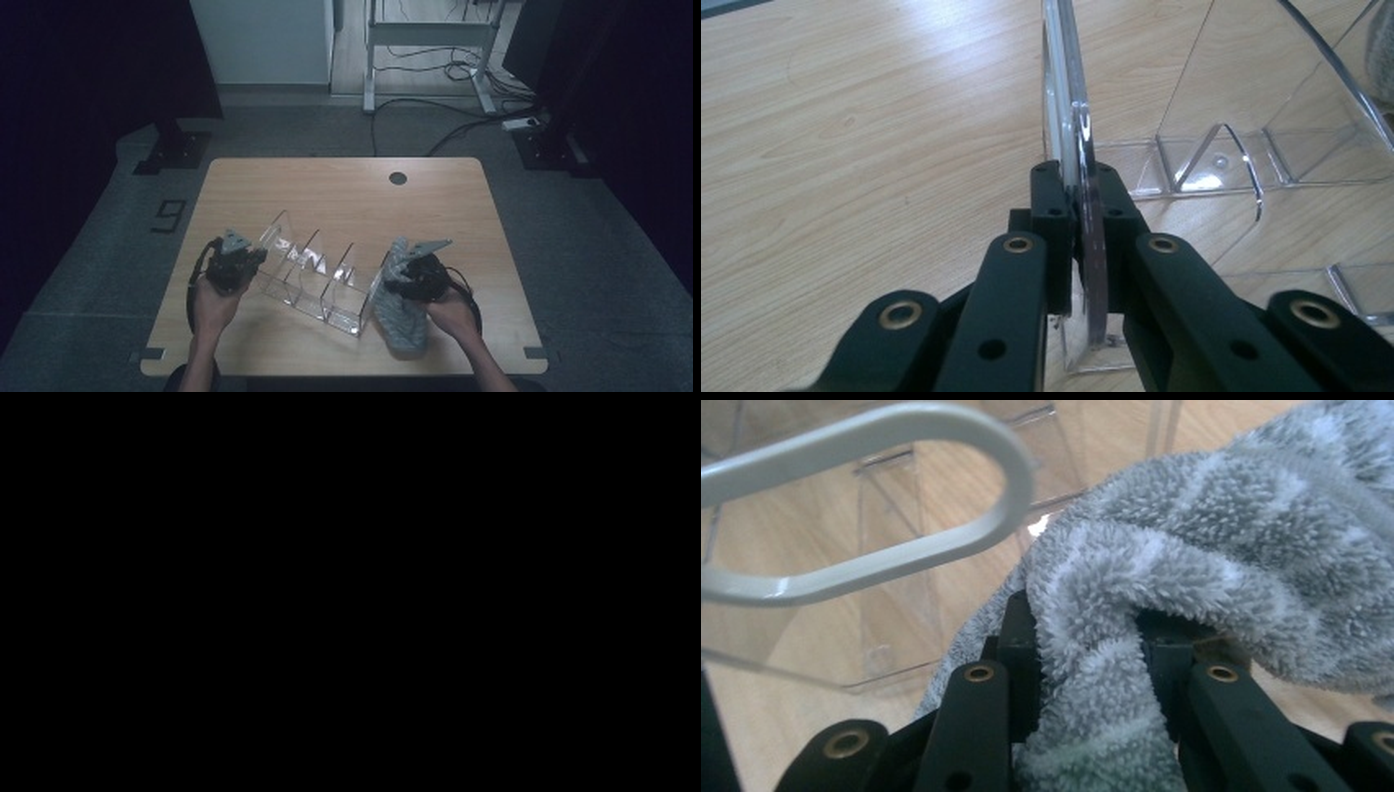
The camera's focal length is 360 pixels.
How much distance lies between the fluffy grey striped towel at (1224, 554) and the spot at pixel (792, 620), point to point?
22.7 cm
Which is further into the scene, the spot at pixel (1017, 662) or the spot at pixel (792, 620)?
the spot at pixel (792, 620)
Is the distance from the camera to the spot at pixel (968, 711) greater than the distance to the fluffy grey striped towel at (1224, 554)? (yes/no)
no
